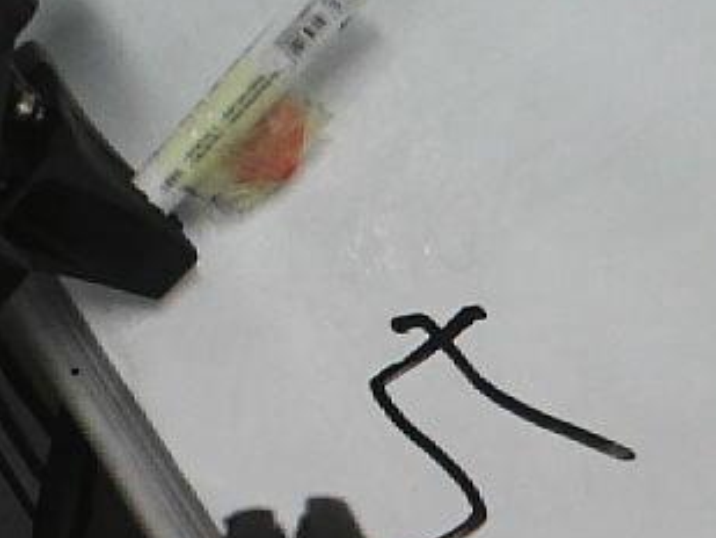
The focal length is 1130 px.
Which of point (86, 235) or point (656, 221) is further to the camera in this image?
point (86, 235)

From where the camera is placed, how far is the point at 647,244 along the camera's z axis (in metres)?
0.30

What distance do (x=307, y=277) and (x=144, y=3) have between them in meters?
0.12

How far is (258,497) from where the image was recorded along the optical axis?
1.091 feet

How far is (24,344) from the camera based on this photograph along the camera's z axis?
1.227 ft

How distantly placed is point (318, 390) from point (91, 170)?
9.1 cm

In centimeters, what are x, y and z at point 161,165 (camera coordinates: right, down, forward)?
(-6.0, -3.2, 34.5)

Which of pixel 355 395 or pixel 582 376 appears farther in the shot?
pixel 355 395

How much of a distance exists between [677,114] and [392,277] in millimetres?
89

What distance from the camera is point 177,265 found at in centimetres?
35.0

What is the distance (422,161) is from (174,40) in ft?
0.35

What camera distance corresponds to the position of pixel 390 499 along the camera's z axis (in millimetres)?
316

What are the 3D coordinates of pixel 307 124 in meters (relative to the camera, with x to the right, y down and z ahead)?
(-0.016, -0.045, 0.353)

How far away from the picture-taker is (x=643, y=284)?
300 millimetres

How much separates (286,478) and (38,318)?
0.10m

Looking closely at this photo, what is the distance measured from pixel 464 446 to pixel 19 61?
16.0cm

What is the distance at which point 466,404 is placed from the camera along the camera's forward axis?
0.31 m

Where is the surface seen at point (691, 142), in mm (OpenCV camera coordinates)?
(88, -33, 305)

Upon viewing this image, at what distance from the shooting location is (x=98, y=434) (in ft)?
1.15

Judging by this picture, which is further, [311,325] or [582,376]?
[311,325]

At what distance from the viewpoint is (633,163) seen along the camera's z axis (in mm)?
310
